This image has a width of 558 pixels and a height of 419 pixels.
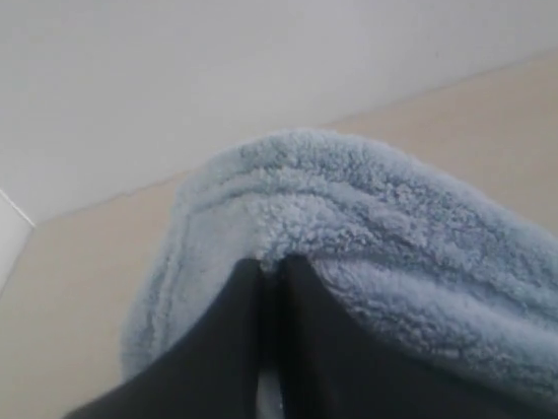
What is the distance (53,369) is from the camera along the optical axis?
0.526 metres

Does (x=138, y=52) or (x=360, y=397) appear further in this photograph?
(x=138, y=52)

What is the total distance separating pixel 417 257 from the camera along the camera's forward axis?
129 millimetres

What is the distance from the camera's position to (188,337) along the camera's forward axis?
0.263 ft

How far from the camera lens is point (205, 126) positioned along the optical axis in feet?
2.195

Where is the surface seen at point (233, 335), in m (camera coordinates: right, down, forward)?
(-0.007, 0.020, 0.080)

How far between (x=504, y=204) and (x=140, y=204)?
462mm

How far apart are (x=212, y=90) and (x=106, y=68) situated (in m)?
0.130

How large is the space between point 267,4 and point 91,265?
382 millimetres

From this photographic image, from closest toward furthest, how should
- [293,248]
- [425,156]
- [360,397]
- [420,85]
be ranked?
1. [360,397]
2. [293,248]
3. [425,156]
4. [420,85]

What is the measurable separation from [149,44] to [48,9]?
0.112m

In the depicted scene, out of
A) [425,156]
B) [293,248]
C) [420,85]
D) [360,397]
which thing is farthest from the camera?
[420,85]

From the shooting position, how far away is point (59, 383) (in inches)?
19.96

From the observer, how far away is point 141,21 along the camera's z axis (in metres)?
0.558

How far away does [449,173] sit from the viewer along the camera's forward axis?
50.0cm

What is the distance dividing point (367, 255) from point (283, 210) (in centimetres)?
2.4

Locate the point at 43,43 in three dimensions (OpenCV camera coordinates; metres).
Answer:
(-0.273, -0.192, 0.569)

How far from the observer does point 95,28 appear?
1.838 ft

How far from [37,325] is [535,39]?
67.9 cm

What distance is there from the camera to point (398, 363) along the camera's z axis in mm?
74

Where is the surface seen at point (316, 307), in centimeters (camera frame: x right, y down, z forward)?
(0.7, 1.8, 9.2)

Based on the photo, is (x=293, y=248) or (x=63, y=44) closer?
(x=293, y=248)

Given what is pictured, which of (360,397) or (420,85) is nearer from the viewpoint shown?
(360,397)
